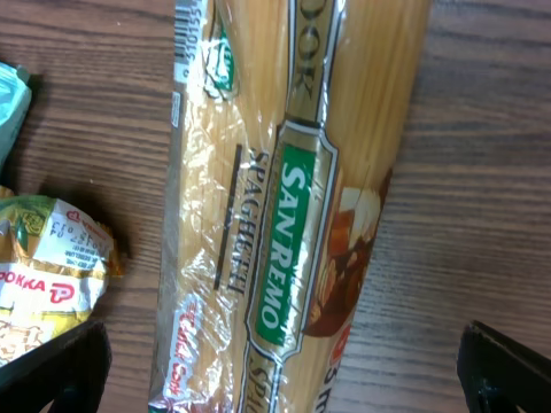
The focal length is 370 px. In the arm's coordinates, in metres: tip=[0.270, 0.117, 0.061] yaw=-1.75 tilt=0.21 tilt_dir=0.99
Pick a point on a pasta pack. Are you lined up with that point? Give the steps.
Pasta pack: at (294, 69)
Spot straight below the gripper: (296, 290)
Error right in the picture ~ -0.003 m
Error up in the picture ~ 0.065 m
Picture right, in the arm's axes = (cos(yaw), sin(yaw)) = (cos(-1.75), sin(-1.75)) = (-0.178, -0.984)
Picture up, in the arm's axes = (-sin(yaw), cos(yaw)) = (0.984, -0.178)
Move = error right * picture right + error up * picture up = -0.003 * (-0.178, -0.984) + 0.065 * (0.984, -0.178) = (0.064, -0.009) m
Target = tip + move = (0.270, 0.117) + (0.064, -0.009) = (0.334, 0.108) m
Length of the move = sqrt(0.064**2 + (-0.009)**2) = 0.065 m
Lined up (within 0.02 m)? 0.065 >= 0.02, so no
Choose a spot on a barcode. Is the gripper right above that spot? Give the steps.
Barcode: at (189, 18)
Spot straight below the gripper: (296, 290)
Error right in the picture ~ -0.036 m
Error up in the picture ~ 0.079 m
Picture right, in the arm's axes = (cos(yaw), sin(yaw)) = (cos(-1.75), sin(-1.75)) = (-0.178, -0.984)
Picture up, in the arm's axes = (-sin(yaw), cos(yaw)) = (0.984, -0.178)
Move = error right * picture right + error up * picture up = -0.036 * (-0.178, -0.984) + 0.079 * (0.984, -0.178) = (0.084, 0.021) m
Target = tip + move = (0.270, 0.117) + (0.084, 0.021) = (0.354, 0.138) m
Length of the move = sqrt(0.084**2 + 0.021**2) = 0.087 m
Lined up (within 0.02 m)? 0.087 >= 0.02, so no
